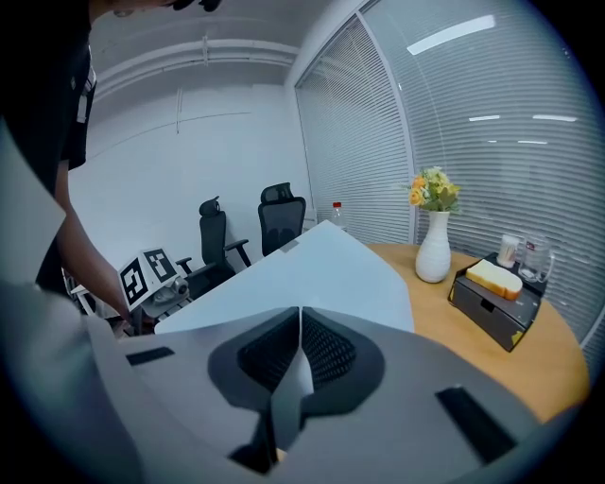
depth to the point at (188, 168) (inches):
46.7
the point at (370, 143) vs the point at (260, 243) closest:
point at (370, 143)
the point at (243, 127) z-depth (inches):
51.6
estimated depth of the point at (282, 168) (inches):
61.5
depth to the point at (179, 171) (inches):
45.2
